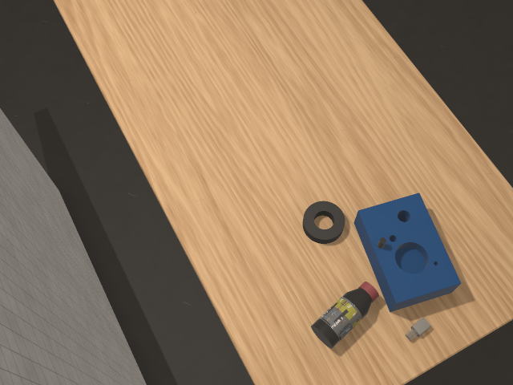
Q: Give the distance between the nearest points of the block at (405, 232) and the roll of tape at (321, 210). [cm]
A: 1.7 centimetres
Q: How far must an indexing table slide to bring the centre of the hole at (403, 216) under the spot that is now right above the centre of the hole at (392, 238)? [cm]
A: 4.2 centimetres
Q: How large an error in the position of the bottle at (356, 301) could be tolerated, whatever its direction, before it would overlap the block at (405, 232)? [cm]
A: 1.2 centimetres
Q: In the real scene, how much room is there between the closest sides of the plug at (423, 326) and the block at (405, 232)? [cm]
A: 2.4 centimetres
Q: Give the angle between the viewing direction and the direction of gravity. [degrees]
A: 25°
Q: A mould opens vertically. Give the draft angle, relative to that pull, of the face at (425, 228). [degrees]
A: 90°
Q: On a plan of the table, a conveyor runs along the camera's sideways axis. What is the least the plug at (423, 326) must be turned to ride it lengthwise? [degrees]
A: 36°
